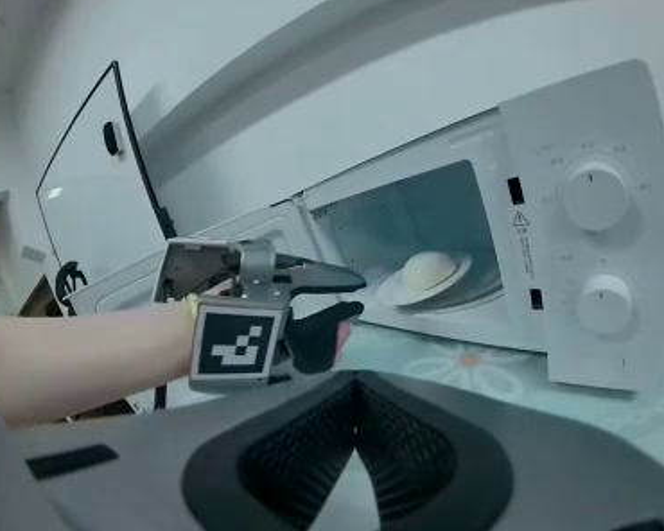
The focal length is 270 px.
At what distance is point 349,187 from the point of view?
32.9 cm

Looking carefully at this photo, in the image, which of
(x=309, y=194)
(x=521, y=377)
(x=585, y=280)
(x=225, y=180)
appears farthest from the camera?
(x=225, y=180)

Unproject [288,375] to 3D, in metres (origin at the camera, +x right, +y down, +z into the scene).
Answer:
(-0.033, 0.082, 0.197)

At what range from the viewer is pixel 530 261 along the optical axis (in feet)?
0.65

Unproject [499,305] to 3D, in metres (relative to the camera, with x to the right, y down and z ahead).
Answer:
(0.191, 0.051, 0.280)

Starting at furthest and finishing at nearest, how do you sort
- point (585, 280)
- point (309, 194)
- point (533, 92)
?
point (309, 194)
point (585, 280)
point (533, 92)

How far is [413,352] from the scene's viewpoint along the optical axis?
13.99 inches

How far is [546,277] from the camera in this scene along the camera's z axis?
17.3 centimetres

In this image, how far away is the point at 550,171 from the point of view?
0.433ft

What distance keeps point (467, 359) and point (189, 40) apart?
1.16 m

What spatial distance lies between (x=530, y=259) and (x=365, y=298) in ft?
0.95

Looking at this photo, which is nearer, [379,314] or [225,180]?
[379,314]

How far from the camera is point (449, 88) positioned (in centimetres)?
63.5

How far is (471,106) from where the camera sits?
632 mm

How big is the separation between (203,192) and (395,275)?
95.1cm

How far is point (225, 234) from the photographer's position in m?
0.37

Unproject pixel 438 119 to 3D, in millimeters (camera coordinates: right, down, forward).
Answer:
(309, -422, 679)

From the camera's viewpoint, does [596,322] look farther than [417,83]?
No

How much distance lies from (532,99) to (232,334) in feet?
0.76

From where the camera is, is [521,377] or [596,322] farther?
[521,377]

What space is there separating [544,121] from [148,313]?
288mm

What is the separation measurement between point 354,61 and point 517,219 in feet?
2.56

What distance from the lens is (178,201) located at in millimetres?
1126
